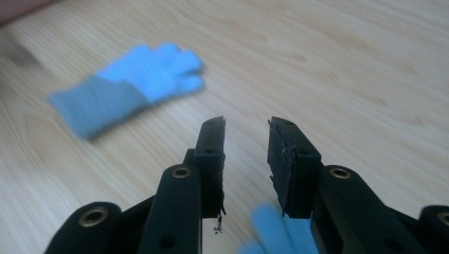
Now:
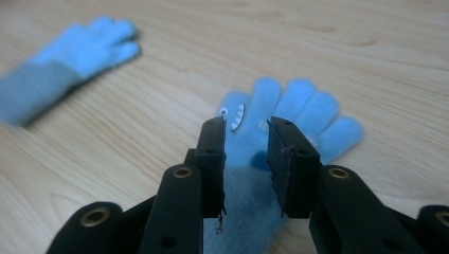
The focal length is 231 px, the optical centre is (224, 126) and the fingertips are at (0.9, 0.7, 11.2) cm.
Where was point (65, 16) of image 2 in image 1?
[132, 35]
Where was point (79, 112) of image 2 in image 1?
[142, 135]
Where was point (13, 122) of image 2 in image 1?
[82, 134]
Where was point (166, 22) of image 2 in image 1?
[230, 62]
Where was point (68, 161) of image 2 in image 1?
[127, 181]
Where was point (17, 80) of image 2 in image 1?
[88, 93]
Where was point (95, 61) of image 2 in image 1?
[162, 88]
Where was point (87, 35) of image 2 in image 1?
[154, 60]
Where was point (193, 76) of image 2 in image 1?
[253, 121]
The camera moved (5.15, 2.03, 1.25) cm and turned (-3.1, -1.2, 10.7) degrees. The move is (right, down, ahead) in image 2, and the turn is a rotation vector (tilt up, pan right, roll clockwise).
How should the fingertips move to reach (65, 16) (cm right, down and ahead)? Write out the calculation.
In image 1: (132, 35)
Lens distortion: small
With the camera's turn undone = (132, 35) rotated by (3.1, 1.2, -10.7) degrees = (119, 40)
Disparity in x = 119 - 65 = 54 px
Pixels from centre = 119 - 224 = -105 px
Depth = (focal length * move right - pixels from centre * move ahead) / disparity = (231 * 5.15 - (-105) * 1.25) / 54 = (1189.65 - (-131.25)) / 54 = 1320.9 / 54 = 24.5 cm
Right of the camera ~ -17.1 cm
Down from the camera ~ -11.8 cm
From the fingertips = (right, down, depth) - fingertips = (-17.1, -11.8, 24.5) - (0.9, 0.7, 11.2) = (-18.0, -12.5, 13.3) cm
Between the fingers? no
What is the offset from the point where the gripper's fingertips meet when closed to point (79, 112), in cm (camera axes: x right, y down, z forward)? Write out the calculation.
In image 1: (142, 135)
Lens distortion: small
With the camera's turn undone = (142, 135) rotated by (3.1, 1.2, -10.7) degrees = (149, 137)
Disparity in x = 149 - 79 = 70 px
Pixels from centre = 149 - 224 = -75 px
Depth = (focal length * move right - pixels from centre * move ahead) / disparity = (231 * 5.15 - (-75) * 1.25) / 70 = (1189.65 - (-93.75)) / 70 = 1283.4 / 70 = 18.3 cm
Right of the camera = (x - centre x) * depth / focal length = (79 - 224) * 18.3 / 231 = -11.5 cm
Down from the camera = (y - centre y) * depth / focal length = (112 - 126) * 18.3 / 231 = -1.1 cm
From the fingertips = (right, down, depth) - fingertips = (-11.5, -1.1, 18.3) - (0.9, 0.7, 11.2) = (-12.4, -1.8, 7.1) cm
Between the fingers? no
